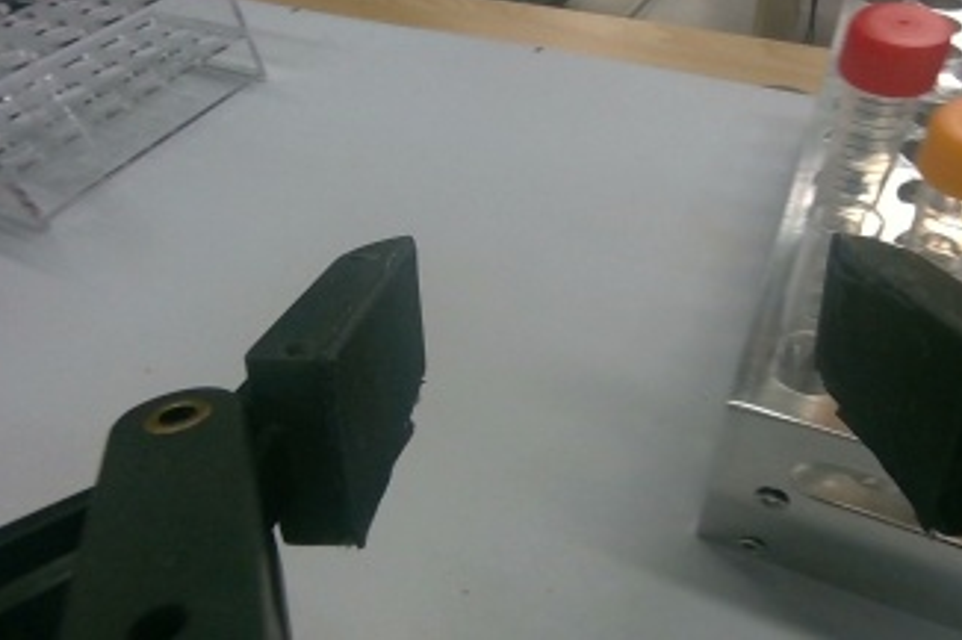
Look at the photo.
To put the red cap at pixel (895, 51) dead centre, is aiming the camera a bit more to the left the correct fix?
No.

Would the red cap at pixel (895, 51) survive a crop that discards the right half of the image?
No.

